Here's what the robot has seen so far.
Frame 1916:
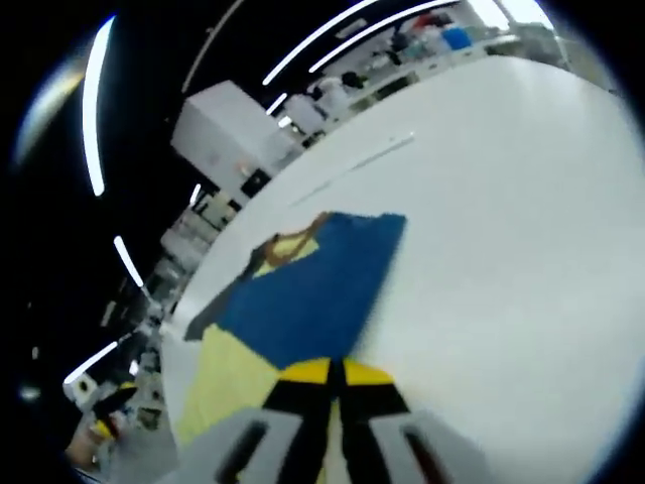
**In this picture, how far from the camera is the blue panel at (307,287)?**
0.20 m

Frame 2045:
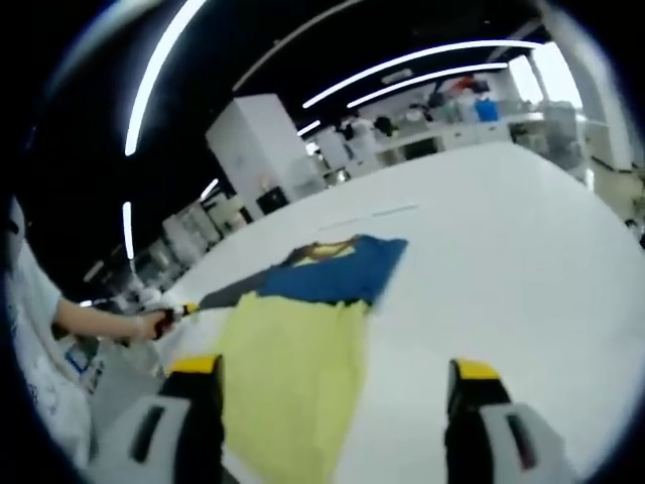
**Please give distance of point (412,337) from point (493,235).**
0.21 m

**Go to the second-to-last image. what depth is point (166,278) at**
4.55 m

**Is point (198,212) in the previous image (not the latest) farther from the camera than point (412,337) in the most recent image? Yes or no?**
yes

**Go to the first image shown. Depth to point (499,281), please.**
0.09 m

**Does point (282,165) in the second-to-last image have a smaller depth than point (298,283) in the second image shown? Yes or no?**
no

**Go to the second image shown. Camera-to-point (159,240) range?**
4.34 m

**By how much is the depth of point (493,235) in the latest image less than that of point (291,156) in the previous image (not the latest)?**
2.40 m

